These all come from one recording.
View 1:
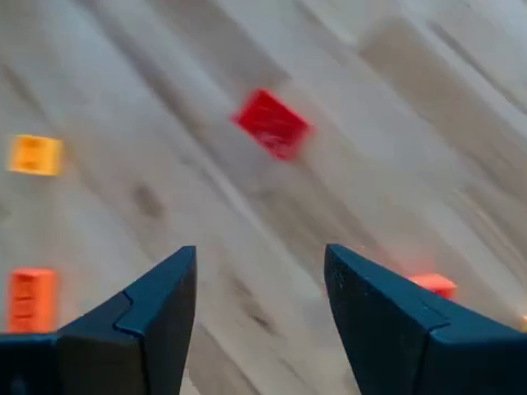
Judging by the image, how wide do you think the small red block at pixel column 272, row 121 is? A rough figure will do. 31 mm
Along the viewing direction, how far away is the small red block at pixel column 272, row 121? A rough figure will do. 250 mm
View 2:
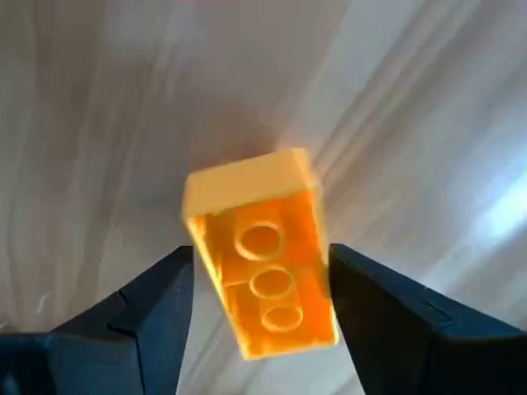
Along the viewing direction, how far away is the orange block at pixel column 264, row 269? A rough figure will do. 97 mm
